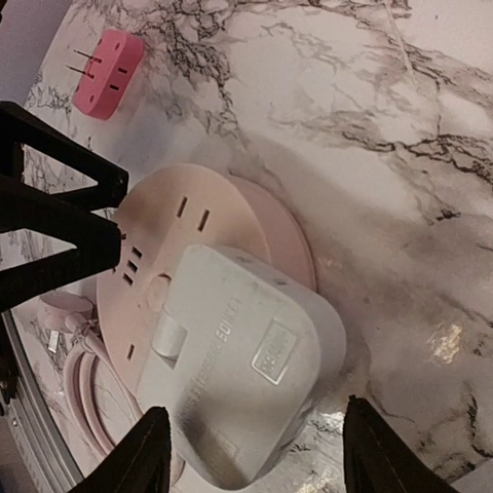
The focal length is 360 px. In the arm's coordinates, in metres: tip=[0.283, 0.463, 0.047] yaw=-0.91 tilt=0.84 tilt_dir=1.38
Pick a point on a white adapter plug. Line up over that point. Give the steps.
White adapter plug: at (250, 344)
Spot straight below the gripper: (253, 423)
Offset right in the image: about 0.007 m
Offset up in the image: about 0.025 m
Image right, in the arm's axes = (cos(yaw), sin(yaw)) = (cos(-0.91), sin(-0.91)) = (0.614, -0.790)
Image up, in the arm's axes = (-sin(yaw), cos(yaw)) = (0.790, 0.614)
Move = offset right * image right + offset up * image up = 0.007 * (0.614, -0.790) + 0.025 * (0.790, 0.614) = (0.024, 0.010) m
Goal = tip + move = (0.283, 0.463) + (0.024, 0.010) = (0.307, 0.473) m
Distance to move = sqrt(0.024^2 + 0.010^2) = 0.026 m
Lined up already (within 0.02 m)? 0.026 >= 0.02, so no
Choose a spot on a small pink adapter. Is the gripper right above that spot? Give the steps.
Small pink adapter: at (108, 72)
Spot straight below the gripper: (253, 423)
Offset right in the image: about -0.126 m
Offset up in the image: about 0.180 m
Image right, in the arm's axes = (cos(yaw), sin(yaw)) = (cos(-0.91), sin(-0.91)) = (0.614, -0.790)
Image up, in the arm's axes = (-sin(yaw), cos(yaw)) = (0.790, 0.614)
Move = offset right * image right + offset up * image up = -0.126 * (0.614, -0.790) + 0.180 * (0.790, 0.614) = (0.065, 0.210) m
Goal = tip + move = (0.283, 0.463) + (0.065, 0.210) = (0.348, 0.673) m
Distance to move = sqrt(0.065^2 + 0.210^2) = 0.220 m
Lined up (within 0.02 m)? 0.220 >= 0.02, so no
